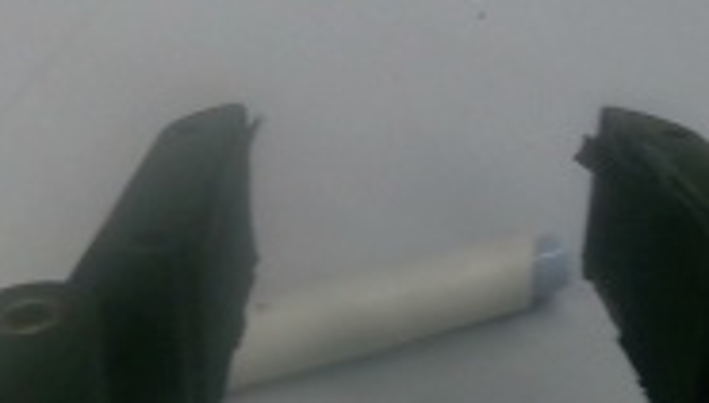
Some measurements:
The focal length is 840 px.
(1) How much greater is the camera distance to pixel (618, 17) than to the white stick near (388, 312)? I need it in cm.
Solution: 4.5
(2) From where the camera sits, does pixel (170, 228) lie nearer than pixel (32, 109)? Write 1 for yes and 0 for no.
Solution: 1
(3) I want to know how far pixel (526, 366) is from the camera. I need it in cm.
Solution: 14.9
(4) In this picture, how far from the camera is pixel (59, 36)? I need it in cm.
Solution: 17.4
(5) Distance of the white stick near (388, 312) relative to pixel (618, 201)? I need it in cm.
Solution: 6.2
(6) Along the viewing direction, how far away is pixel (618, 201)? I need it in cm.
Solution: 9.0
